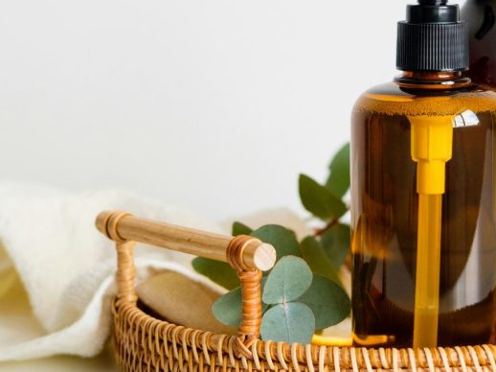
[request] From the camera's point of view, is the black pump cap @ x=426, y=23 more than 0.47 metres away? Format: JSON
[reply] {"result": true}
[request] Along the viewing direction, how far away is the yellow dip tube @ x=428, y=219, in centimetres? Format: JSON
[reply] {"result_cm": 70.8}
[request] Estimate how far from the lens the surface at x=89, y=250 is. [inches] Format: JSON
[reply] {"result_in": 35.3}
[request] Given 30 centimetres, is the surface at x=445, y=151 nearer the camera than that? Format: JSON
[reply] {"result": false}
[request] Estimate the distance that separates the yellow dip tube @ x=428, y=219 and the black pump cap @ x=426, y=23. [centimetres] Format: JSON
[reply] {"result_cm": 8.3}
